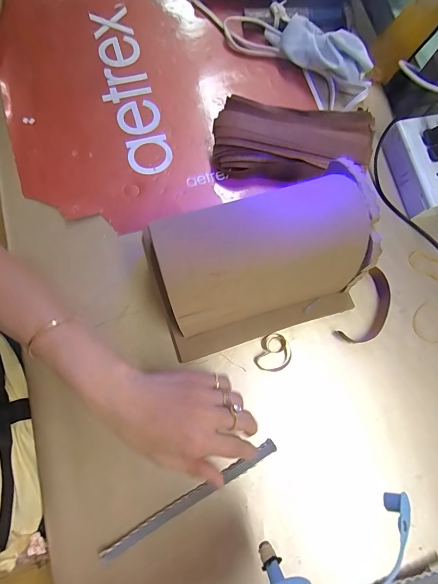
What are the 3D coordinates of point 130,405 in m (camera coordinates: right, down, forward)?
(-0.074, 0.094, 0.257)

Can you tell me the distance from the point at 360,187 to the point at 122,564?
1.392 ft

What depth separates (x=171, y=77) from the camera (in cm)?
41.7

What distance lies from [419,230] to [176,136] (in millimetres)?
339

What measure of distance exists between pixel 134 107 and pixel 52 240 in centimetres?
20.9

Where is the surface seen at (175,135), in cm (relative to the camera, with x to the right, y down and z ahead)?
(-5.8, -20.5, 40.5)

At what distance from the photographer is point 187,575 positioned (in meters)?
0.301

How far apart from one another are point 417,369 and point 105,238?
0.396 metres

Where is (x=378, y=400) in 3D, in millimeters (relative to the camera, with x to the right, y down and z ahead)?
(181, 123, 349)

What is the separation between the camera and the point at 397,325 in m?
0.366

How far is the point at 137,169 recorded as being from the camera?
1.280 ft

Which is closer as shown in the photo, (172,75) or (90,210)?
(90,210)

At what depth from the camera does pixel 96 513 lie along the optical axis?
30.0cm

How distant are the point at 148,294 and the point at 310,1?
0.472 m

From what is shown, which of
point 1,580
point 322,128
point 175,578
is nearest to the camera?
point 175,578

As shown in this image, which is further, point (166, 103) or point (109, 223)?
point (166, 103)

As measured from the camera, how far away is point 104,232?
365mm

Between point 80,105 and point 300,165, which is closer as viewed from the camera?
point 300,165

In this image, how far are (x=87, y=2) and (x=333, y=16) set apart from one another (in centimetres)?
35.3

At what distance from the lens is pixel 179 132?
40.7cm

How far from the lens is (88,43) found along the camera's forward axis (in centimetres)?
42.6

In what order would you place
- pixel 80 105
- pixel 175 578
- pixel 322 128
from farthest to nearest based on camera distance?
pixel 80 105 → pixel 322 128 → pixel 175 578

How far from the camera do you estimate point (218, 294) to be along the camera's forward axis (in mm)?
276
